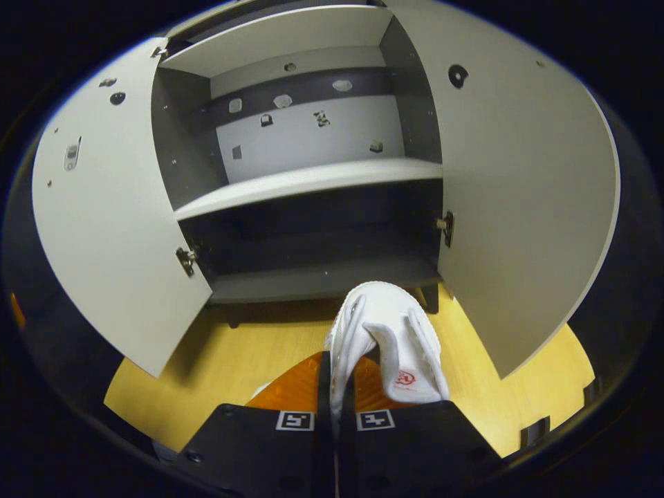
Please determine how far apart the surface at (449,140) and the surface at (239,219) are. Report lengths in centimeters. Use a full sentence.
Answer: The straight-line distance between the surface at (449,140) and the surface at (239,219) is 57.5 cm.
Let me know the depth of the surface at (239,219). Report lengths in centimeters. Use a full sentence.
Answer: The surface at (239,219) appears at a camera distance of 61.2 cm.
Depth of the surface at (449,140) from the viewer, in centimeters? Use a full sentence.
Answer: The distance from the camera to the surface at (449,140) is 23.3 cm.
What is the distance between the camera and the surface at (211,120), in centimeters? Use a full sentence.
Answer: The distance between the lens and the surface at (211,120) is 45.6 cm.
Guess how far the surface at (429,132) is from the lens. Report lengths in centimeters. Use a full sentence.
Answer: In this image, the depth of the surface at (429,132) is roughly 31.9 cm.
Is the surface at (390,128) nearer the camera than the surface at (438,330), or is it the reverse? Use a full sentence.
Answer: Depth-wise, of the surface at (390,128) and the surface at (438,330), the nearer is the surface at (438,330).
